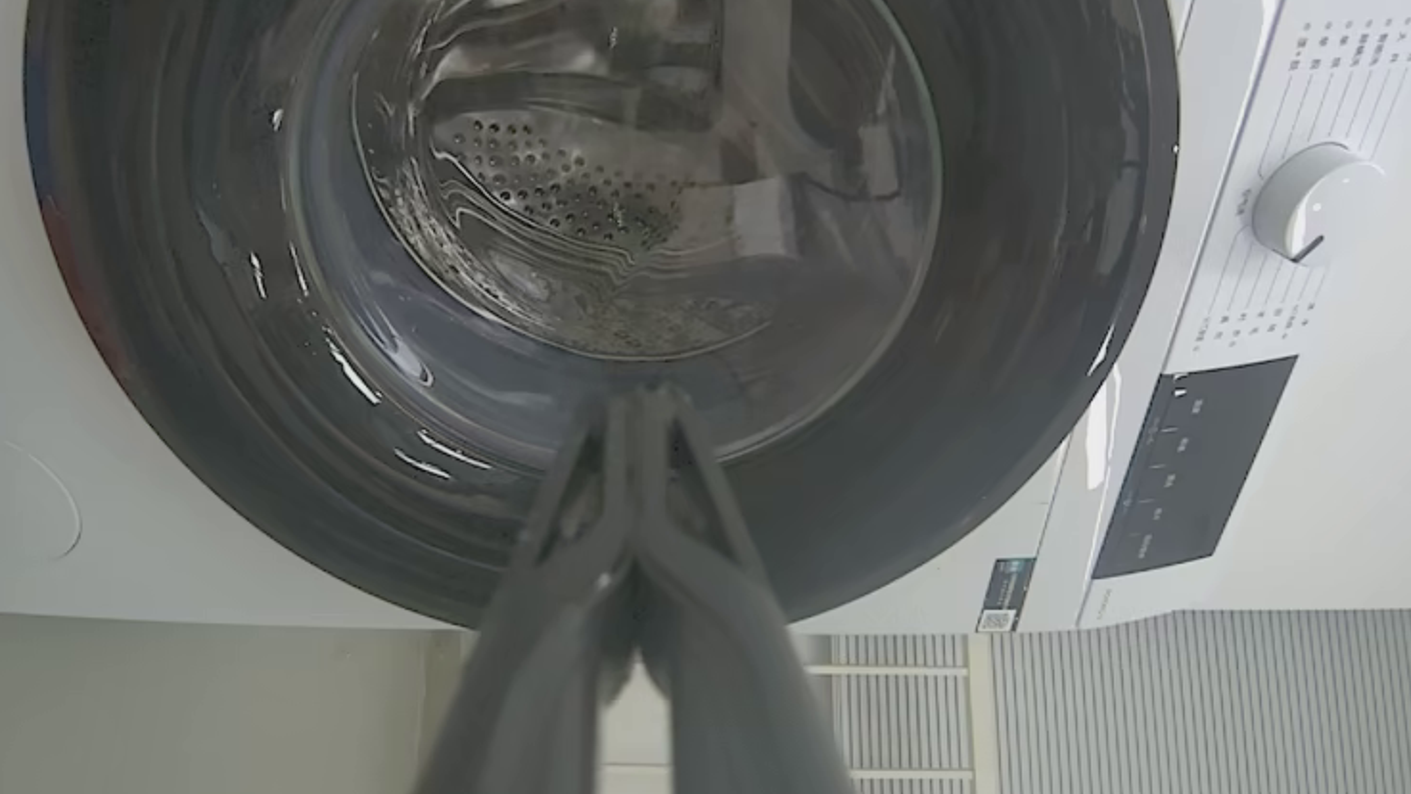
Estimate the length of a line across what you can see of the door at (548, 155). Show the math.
Actual size ≈ 48.4 cm
Endpoints: (33, 155), (1172, 155)
Size in the image = 1172 - 33 = 1139 px
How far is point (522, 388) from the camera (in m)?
0.553
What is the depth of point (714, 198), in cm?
48.3
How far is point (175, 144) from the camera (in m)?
0.407
